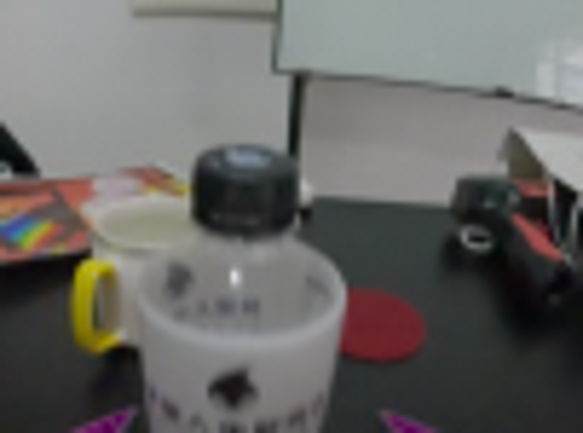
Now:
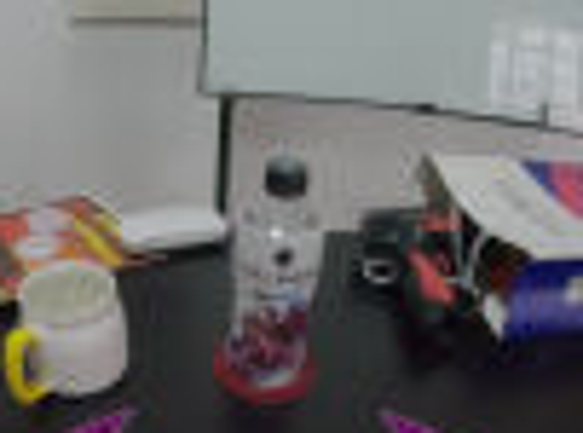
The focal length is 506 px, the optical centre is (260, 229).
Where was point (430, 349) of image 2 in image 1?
[539, 314]
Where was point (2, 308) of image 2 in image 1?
[62, 262]
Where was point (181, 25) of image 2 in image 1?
[247, 19]
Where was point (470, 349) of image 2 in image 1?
[578, 314]
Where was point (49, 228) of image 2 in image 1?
[116, 191]
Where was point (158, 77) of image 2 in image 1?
[222, 72]
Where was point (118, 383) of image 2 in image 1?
hidden
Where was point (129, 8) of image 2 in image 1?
[193, 0]
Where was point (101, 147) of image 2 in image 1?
[160, 142]
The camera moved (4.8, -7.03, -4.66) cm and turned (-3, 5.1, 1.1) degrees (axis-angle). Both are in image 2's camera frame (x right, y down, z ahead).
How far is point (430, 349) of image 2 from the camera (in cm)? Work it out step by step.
In image 1: (539, 314)
Lens distortion: too large to triangulate
Estimated depth ≈ 47.8 cm
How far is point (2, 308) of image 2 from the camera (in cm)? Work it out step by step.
In image 1: (62, 262)
Lens distortion: too large to triangulate
Estimated depth ≈ 47.2 cm
